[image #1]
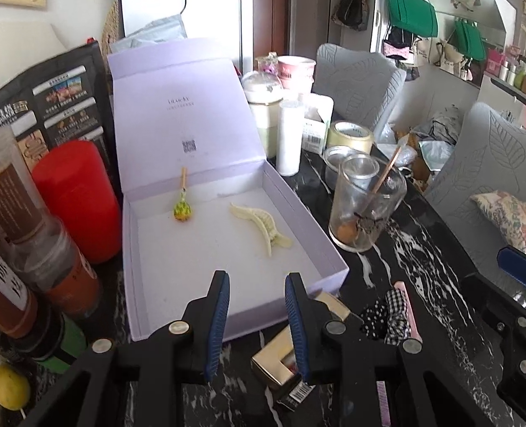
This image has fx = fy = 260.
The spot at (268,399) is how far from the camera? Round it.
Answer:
0.20 m
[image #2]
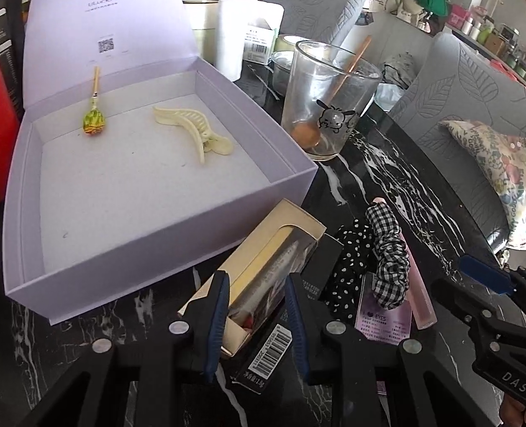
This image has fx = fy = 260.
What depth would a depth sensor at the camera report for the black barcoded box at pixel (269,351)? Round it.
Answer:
0.13 m
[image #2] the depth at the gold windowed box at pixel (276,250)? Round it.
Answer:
0.15 m
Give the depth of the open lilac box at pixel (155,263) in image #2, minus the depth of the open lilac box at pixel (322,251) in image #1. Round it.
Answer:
-0.14 m
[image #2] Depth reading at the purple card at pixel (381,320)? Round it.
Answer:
0.16 m
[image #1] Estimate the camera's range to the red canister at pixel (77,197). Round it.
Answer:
0.23 m
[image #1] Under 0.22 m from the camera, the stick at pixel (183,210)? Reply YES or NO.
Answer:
NO
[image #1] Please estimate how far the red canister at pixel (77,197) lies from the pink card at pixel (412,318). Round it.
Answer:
0.40 m
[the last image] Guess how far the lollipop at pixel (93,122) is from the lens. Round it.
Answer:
0.22 m
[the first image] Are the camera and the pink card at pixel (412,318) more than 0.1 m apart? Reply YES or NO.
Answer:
YES
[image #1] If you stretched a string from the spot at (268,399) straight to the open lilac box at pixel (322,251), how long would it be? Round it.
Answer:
0.17 m
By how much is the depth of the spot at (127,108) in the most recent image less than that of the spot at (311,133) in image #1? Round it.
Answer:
0.24 m
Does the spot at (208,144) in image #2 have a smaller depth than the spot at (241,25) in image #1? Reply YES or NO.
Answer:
YES
